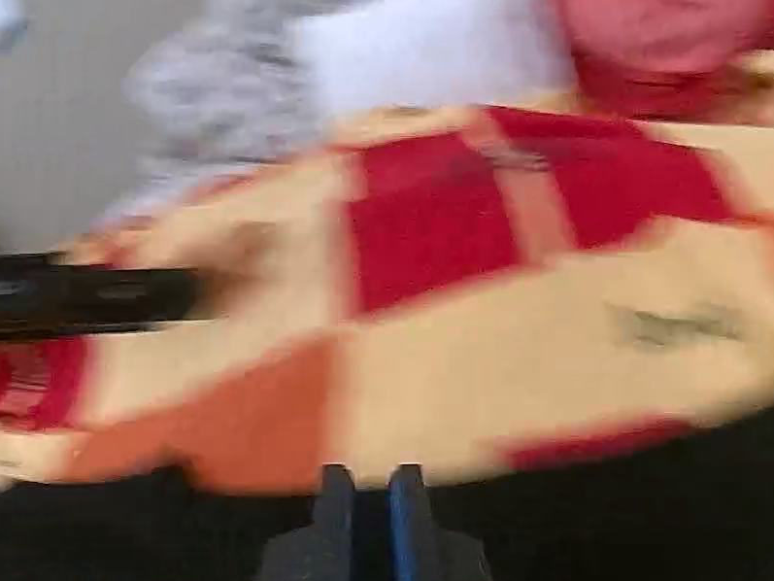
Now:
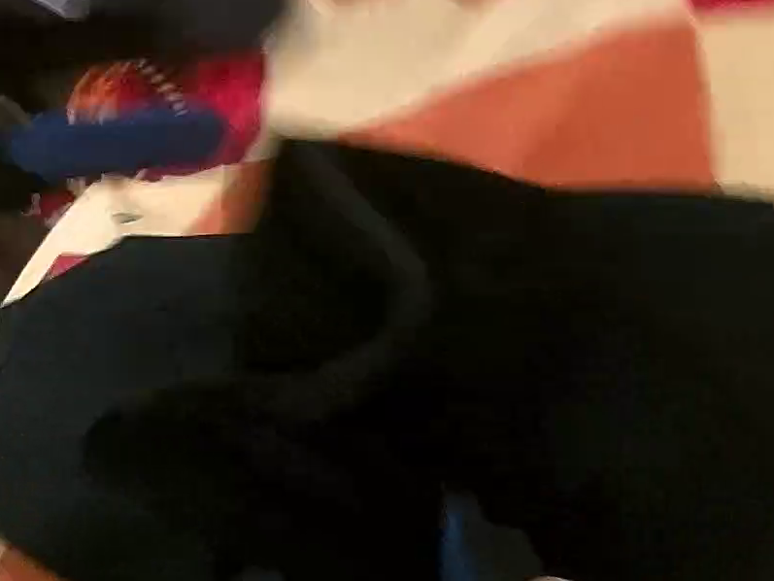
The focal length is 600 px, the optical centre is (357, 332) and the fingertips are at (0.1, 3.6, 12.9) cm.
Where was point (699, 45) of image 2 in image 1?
[359, 344]
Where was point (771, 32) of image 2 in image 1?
[409, 324]
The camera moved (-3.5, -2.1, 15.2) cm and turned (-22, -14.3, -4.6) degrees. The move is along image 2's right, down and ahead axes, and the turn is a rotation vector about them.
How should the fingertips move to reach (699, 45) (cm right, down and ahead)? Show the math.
Same point in image 1: (359, 344)
Lens distortion: too large to triangulate
Depth by eye ~ 17.6 cm
Right of the camera ~ 12.6 cm
Down from the camera ~ -10.6 cm
Offset = (right, down, depth) - fingertips = (12.6, -10.6, 17.6) - (0.1, 3.6, 12.9) = (12.5, -14.2, 4.7) cm
Is that point where the fingertips would close? no
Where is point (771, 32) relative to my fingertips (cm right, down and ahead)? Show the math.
Same point in image 1: (409, 324)
Lens distortion: too large to triangulate
Depth by eye ~ 15.8 cm
Right of the camera ~ 15.0 cm
Down from the camera ~ -10.8 cm
Offset = (right, down, depth) - fingertips = (15.0, -10.8, 15.8) - (0.1, 3.6, 12.9) = (14.9, -14.4, 2.9) cm
Is that point where the fingertips would close? no
